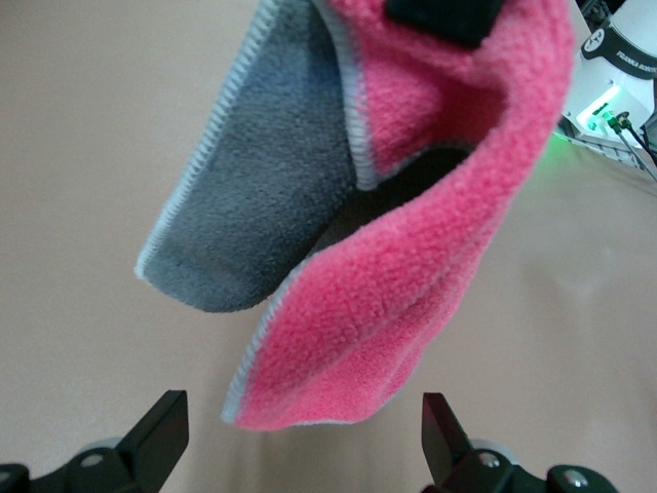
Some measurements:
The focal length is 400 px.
Prompt: Is it the towel seen at (411, 277) or the point at (506, 349) that's farther from the camera?
Response: the point at (506, 349)

Prompt: Using depth, how far is the towel seen at (411, 277) from the point at (506, 349)?
Response: around 39.2cm

Prompt: How much distance separates the camera from the point at (565, 204)?
Response: around 61.1cm

Prompt: Next, the distance between the point at (274, 273) and the point at (102, 180).
Response: around 32.2cm

Prompt: Who's closer to the camera, the point at (370, 321) or the point at (102, 180)?
Response: the point at (370, 321)

Prompt: I want to know how far the point at (245, 121) is from the camera.
Response: around 10.1cm

Prompt: Which is nearer in depth, the point at (274, 273) or the point at (630, 35)?
Response: the point at (274, 273)

